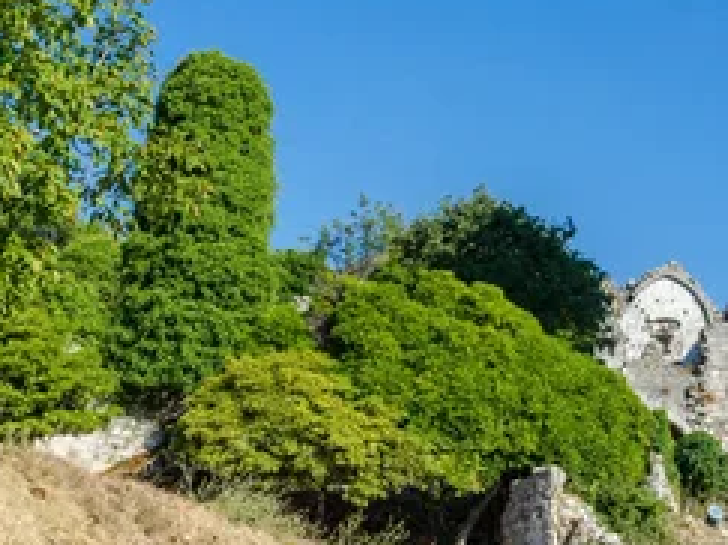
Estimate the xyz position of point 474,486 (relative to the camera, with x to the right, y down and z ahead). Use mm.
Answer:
(1926, 3709, 27206)

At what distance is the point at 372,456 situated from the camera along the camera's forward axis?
26.6 m

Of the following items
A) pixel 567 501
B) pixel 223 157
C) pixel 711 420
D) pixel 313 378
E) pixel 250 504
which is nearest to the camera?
pixel 250 504

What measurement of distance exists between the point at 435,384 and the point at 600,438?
3.66m

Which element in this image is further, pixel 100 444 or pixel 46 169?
pixel 100 444

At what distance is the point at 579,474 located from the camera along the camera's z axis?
94.8ft

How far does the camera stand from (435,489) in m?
27.1

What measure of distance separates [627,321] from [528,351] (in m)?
28.7

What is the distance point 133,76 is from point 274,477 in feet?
39.9

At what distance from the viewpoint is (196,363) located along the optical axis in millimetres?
30327

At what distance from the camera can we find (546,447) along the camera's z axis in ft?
93.5

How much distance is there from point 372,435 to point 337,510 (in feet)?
6.79

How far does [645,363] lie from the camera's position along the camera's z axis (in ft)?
145

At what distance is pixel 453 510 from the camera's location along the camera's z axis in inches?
1130

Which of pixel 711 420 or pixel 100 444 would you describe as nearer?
pixel 100 444

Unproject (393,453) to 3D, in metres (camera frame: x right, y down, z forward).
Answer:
(0.52, 3.09, 26.86)

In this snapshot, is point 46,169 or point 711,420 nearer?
point 46,169

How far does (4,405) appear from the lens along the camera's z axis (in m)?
27.6

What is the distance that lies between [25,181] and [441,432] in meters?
14.6

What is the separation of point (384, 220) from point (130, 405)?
766 inches

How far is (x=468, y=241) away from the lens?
3975cm

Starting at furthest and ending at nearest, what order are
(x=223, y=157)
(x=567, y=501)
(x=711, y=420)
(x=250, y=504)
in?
(x=711, y=420) > (x=223, y=157) > (x=567, y=501) > (x=250, y=504)

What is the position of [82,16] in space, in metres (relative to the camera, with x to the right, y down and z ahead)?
(-2.58, -2.36, 14.65)
